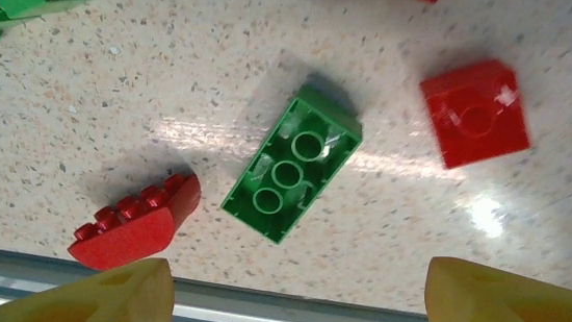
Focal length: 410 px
Suppose the red lego located at <474, 105> stays put and the gripper edges left from the camera's view. Does the gap between them shrink?
Options: no | yes
no
To push the red lego located at <474, 105> away from the green brick located at <315, 137>, which side of the red lego located at <474, 105> does my hand go on, right or left, from the camera's view?
Options: right | left
left
